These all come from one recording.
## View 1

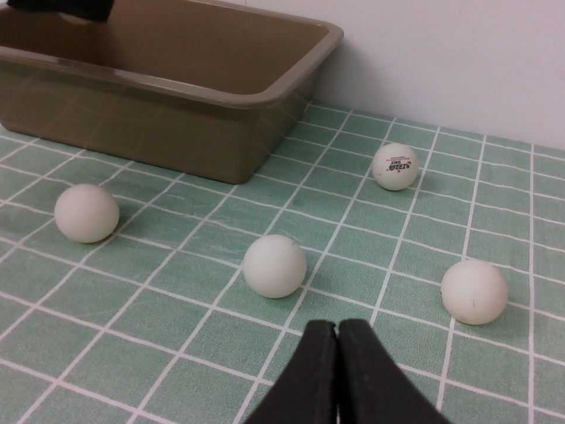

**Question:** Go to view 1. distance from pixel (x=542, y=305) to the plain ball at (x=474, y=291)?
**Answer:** Approximately 2.8 inches.

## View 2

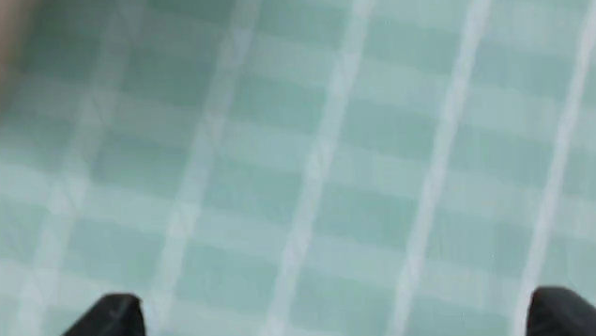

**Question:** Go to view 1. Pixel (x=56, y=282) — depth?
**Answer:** Approximately 13.8 inches.

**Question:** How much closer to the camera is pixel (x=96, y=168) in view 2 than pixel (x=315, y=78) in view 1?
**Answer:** 8.0 inches.

